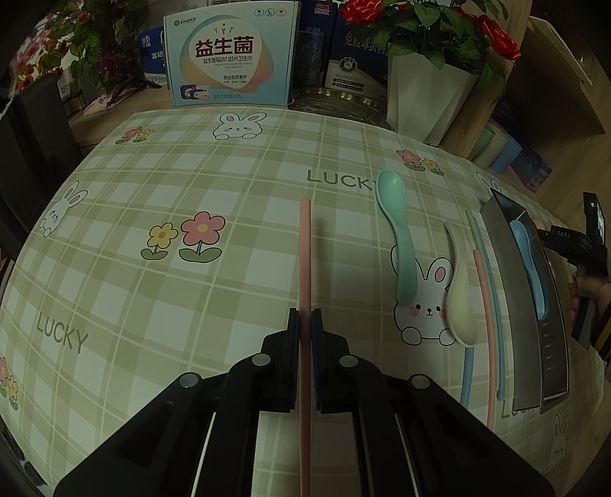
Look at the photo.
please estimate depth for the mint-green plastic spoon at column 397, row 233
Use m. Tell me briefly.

Roughly 0.196 m.

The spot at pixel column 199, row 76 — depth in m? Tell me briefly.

About 0.351 m from the camera.

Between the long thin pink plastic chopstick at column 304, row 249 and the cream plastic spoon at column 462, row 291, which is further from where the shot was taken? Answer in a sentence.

The cream plastic spoon, it's more distant.

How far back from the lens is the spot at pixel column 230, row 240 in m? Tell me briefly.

Roughly 0.192 m.

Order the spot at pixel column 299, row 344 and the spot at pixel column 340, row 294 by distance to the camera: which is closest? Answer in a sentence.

It's the spot at pixel column 299, row 344.

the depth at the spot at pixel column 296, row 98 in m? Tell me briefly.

Maybe 0.437 m.

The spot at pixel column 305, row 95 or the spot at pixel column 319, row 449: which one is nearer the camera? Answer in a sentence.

That would be the spot at pixel column 319, row 449.

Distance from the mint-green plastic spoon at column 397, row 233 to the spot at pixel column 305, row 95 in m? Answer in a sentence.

That's roughly 0.448 m.

